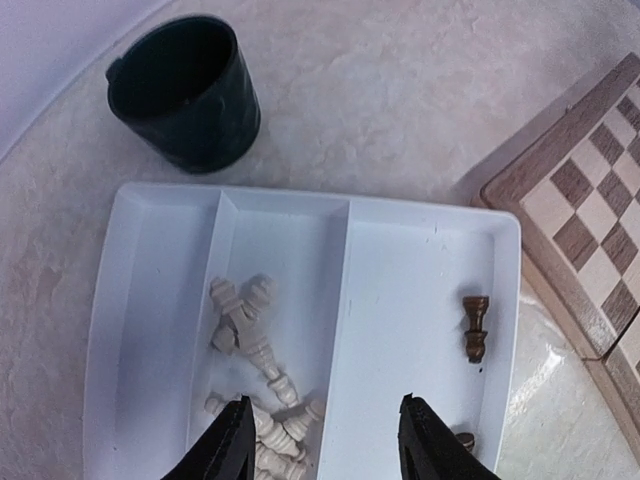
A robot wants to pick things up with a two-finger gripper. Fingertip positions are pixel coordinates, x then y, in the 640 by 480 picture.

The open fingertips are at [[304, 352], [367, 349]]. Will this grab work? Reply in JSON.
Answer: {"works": true}

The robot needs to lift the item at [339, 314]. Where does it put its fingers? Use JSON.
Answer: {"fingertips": [[314, 322], [365, 319]]}

